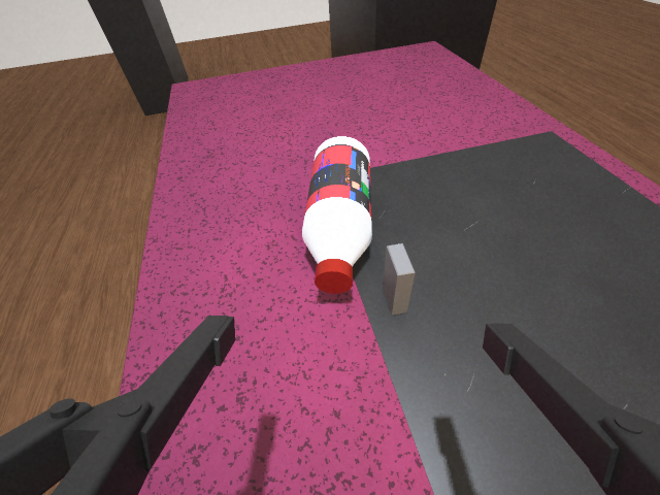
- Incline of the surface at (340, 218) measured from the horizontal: 30 deg
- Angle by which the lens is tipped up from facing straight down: 42 deg
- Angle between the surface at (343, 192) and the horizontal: 12 deg
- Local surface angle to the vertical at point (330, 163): 74 deg
